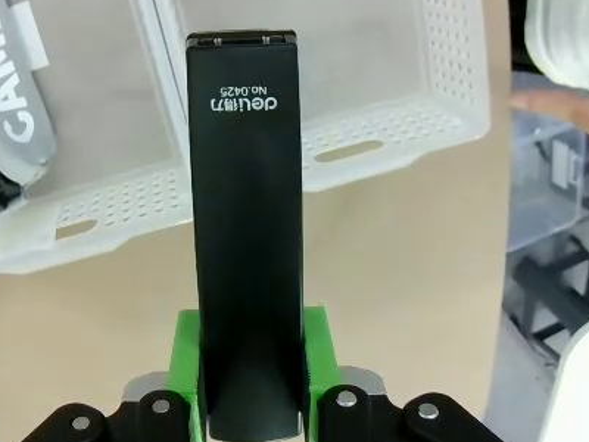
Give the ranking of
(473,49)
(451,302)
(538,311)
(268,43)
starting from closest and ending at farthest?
(268,43) → (473,49) → (451,302) → (538,311)

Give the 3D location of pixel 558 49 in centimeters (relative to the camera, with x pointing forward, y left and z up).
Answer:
(49.6, -28.2, 17.4)

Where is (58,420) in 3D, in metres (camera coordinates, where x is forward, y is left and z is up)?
(0.097, 0.047, -0.041)

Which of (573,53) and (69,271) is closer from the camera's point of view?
(69,271)

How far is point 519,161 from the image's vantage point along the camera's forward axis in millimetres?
1544

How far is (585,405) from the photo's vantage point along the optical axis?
76.8cm

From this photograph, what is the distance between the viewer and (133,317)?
46.5cm

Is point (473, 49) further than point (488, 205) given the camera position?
No

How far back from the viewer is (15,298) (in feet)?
1.398

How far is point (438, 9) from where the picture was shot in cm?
37.2

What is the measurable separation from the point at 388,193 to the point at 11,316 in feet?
1.174

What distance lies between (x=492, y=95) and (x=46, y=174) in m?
0.383

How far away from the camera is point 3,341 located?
443 mm

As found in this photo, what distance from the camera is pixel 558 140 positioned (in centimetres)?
153.1

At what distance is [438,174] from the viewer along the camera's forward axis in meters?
0.474

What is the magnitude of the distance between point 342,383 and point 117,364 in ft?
1.401

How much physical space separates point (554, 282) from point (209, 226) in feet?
5.866

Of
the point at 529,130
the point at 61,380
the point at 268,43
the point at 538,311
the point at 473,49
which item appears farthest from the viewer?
the point at 538,311

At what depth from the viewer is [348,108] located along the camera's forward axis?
1.371ft

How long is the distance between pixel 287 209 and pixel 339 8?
300 mm

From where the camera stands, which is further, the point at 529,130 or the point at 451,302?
the point at 529,130

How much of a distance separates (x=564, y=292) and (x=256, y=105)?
175.1 cm

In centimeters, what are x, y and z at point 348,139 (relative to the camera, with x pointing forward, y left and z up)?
(39.2, -4.0, 6.0)
